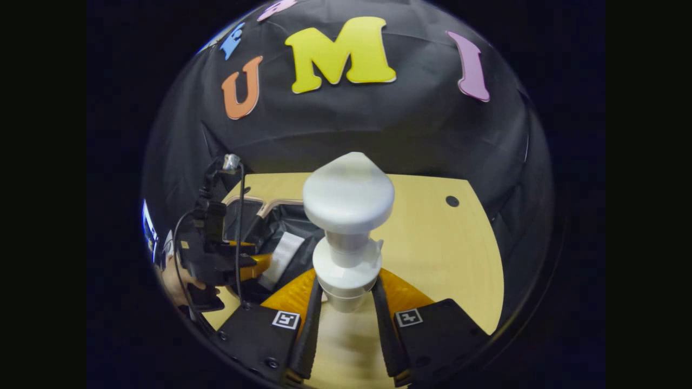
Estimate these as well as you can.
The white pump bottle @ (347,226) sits 6.4 cm from the camera.
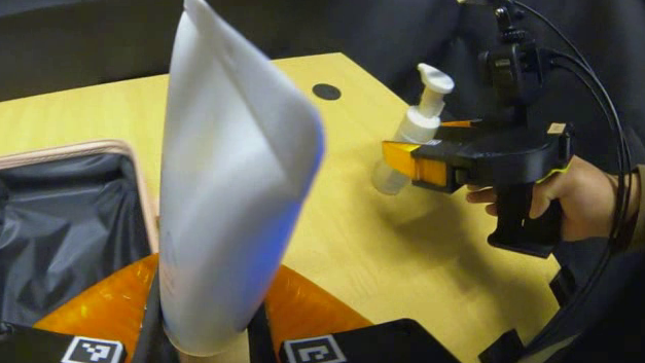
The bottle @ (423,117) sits 34.0 cm from the camera.
